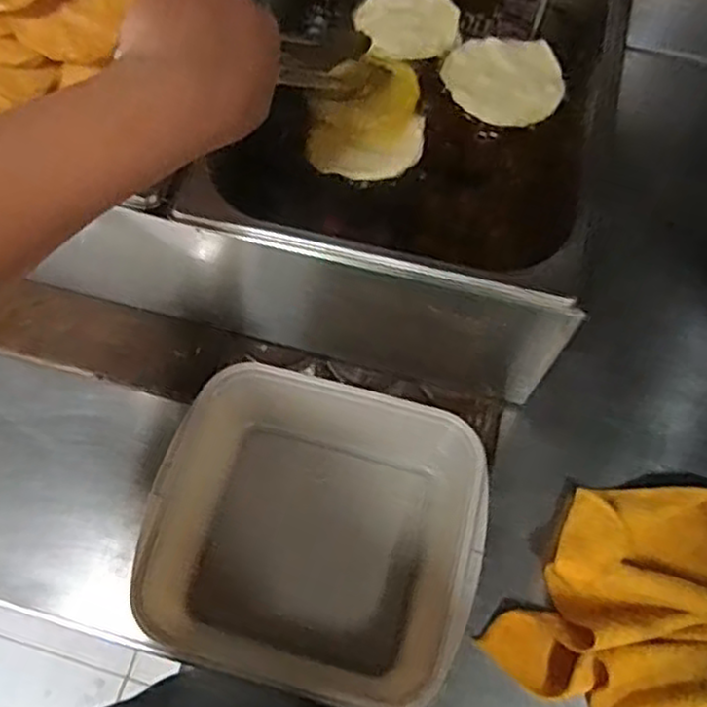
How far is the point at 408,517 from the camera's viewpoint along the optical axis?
20.58 inches

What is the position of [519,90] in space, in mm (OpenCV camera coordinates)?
(122, -197, 571)

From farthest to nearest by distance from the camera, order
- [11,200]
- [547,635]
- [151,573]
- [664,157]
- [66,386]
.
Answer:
[664,157] > [66,386] > [547,635] > [151,573] > [11,200]

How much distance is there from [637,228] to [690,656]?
0.438 meters

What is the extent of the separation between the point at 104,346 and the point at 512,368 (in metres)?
0.328

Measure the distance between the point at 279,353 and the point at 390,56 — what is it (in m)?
0.246

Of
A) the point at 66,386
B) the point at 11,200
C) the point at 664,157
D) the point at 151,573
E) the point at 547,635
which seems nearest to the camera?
the point at 11,200

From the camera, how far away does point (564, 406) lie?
2.713 feet

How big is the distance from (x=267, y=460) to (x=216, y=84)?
283 mm

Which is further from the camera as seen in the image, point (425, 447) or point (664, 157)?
point (664, 157)

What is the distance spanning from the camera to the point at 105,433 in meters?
0.542

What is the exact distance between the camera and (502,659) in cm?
49.2

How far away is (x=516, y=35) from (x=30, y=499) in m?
0.526

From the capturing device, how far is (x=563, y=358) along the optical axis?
32.63 inches

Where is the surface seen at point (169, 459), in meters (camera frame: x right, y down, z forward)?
(-0.124, 0.071, 0.475)

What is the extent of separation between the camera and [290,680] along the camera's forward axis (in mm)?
439

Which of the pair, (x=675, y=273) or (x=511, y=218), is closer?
(x=511, y=218)

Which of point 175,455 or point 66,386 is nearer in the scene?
point 175,455

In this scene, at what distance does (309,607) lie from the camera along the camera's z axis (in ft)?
1.642

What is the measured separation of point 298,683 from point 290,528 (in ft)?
0.378

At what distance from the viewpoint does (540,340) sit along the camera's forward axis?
567 millimetres

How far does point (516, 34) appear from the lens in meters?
0.607

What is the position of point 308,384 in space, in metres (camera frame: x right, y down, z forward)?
(-0.034, 0.023, 0.515)
